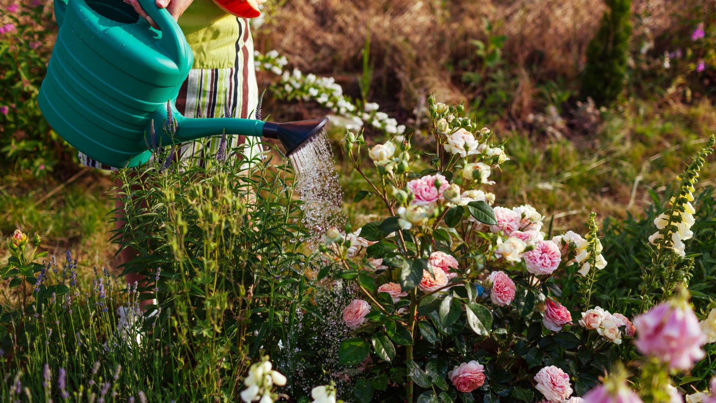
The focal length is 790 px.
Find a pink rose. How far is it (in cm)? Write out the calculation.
Pixel: (670, 335)
Opposite edges: (641, 314), (703, 357)
Size in the image = √((703 - 641)² + (357 - 314)²) = 75 px
Physical size ≈ 8.9 cm
Distance = focal length · physical size / size in the image = 790 · 8.9 / 75 = 93.7 cm
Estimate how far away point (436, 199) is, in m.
1.270
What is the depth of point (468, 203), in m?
1.378
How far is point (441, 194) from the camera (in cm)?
127.3
